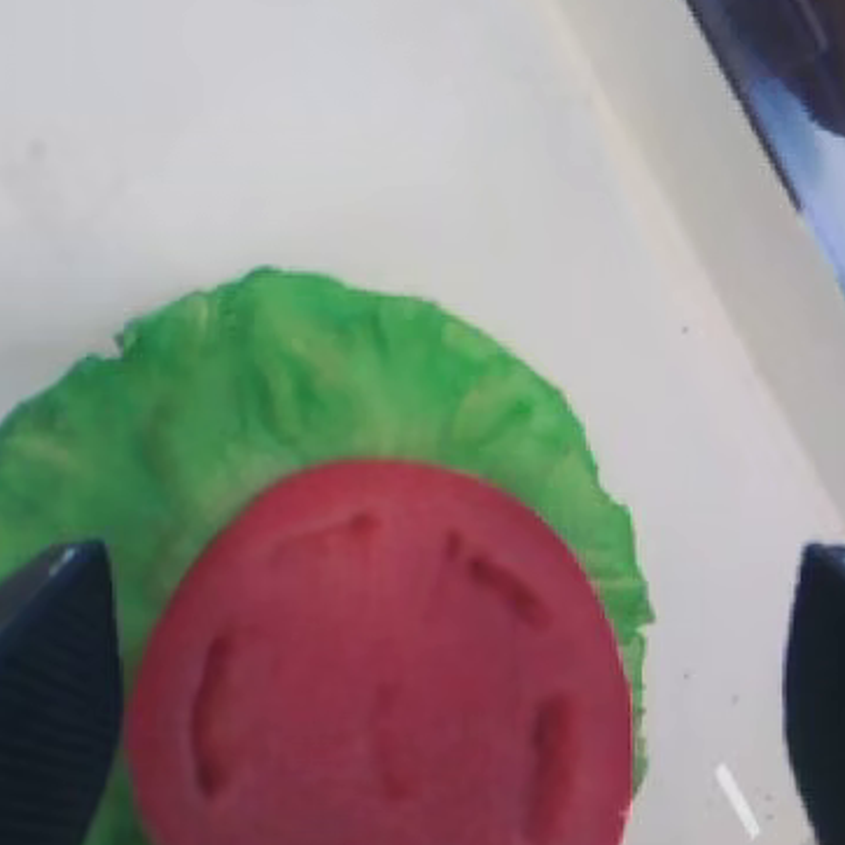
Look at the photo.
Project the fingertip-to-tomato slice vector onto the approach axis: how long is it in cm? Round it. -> 3 cm.
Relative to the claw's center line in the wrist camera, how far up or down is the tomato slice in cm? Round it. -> 4 cm down.
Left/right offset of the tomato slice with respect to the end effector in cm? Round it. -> 1 cm to the left.
